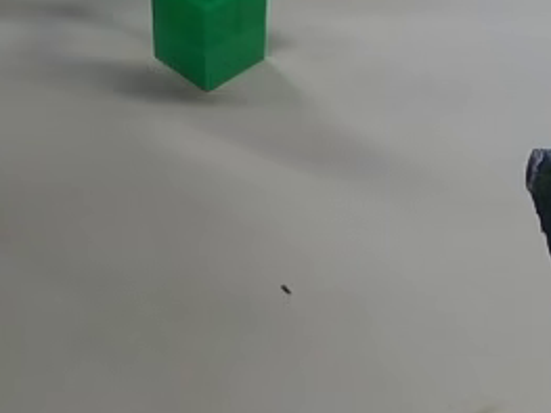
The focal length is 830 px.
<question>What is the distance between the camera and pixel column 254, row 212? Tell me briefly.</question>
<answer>25.5 centimetres, roughly.</answer>
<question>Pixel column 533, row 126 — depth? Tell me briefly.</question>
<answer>About 29.2 centimetres.</answer>
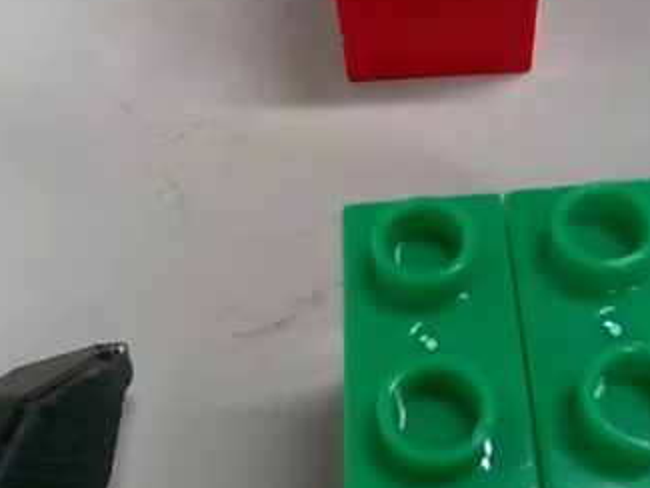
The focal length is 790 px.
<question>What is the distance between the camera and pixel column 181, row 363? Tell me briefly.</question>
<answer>11.3 centimetres, roughly.</answer>
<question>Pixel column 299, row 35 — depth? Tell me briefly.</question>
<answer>About 14.7 centimetres.</answer>
